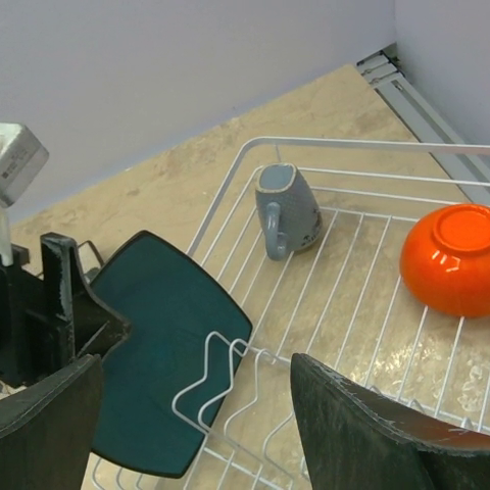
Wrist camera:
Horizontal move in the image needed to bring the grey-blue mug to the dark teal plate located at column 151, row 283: left.
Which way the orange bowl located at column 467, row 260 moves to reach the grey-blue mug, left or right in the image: left.
